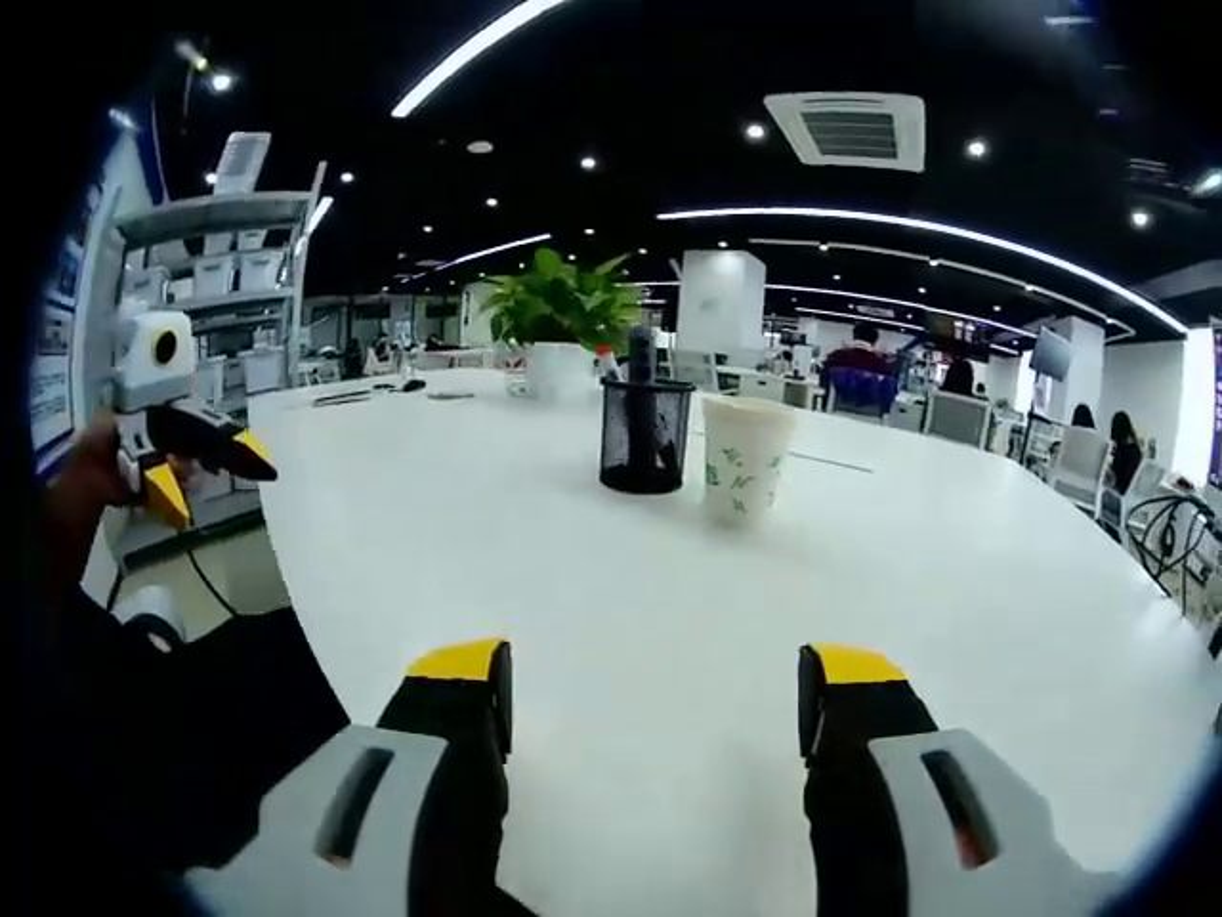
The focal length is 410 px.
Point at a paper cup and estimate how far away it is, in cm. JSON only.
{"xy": [749, 430], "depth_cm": 27.9}
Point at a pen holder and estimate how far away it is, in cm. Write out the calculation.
Pixel: (642, 415)
Endpoints: (601, 435), (685, 439)
Apparent span = sqrt((685 - 601)^2 + (439 - 435)^2) = 84 px
Real span: about 7.7 cm
Distance = focal length * real span / apparent span = 410 * 7.7 / 84 = 37.6 cm
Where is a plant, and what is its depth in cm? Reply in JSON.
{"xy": [566, 304], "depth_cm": 75.8}
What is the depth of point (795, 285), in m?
5.097
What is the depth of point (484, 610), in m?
0.188
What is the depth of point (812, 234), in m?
4.221
